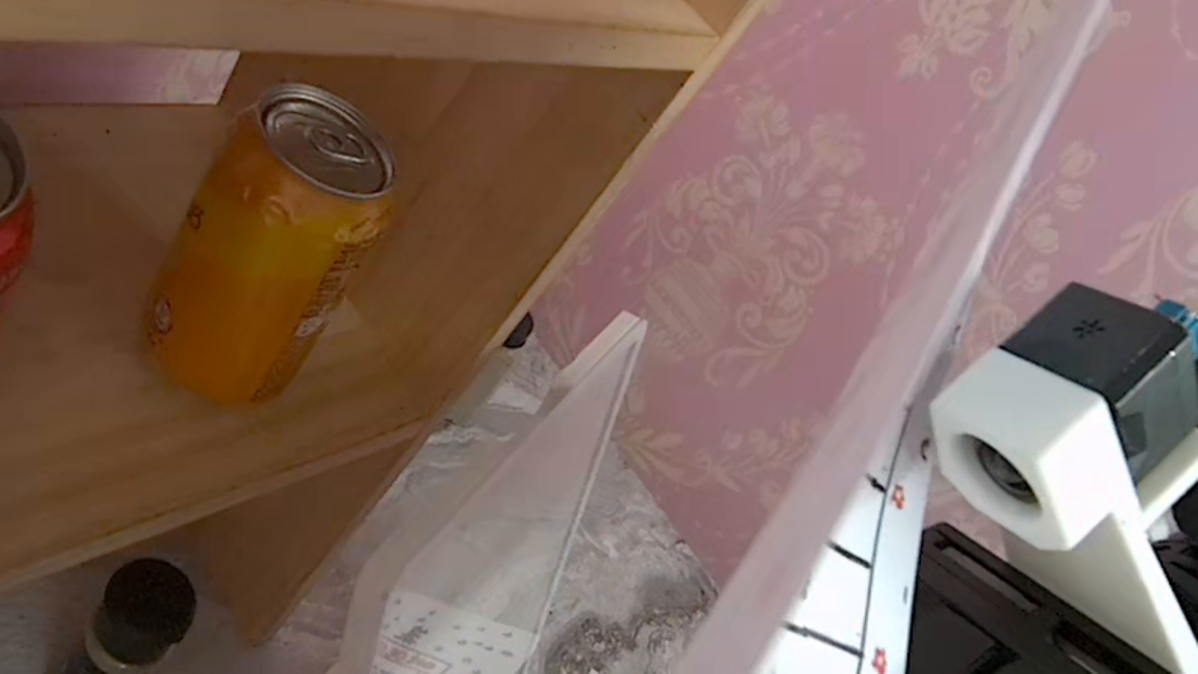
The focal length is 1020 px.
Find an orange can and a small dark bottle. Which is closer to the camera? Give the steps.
Orange can: at (287, 220), depth ≈ 35.1 cm
Small dark bottle: at (144, 605), depth ≈ 46.9 cm
Compare the depths: 35.1 < 46.9
Answer: orange can
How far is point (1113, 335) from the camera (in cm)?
21.8
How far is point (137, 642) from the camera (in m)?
0.467
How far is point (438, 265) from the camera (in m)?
0.463
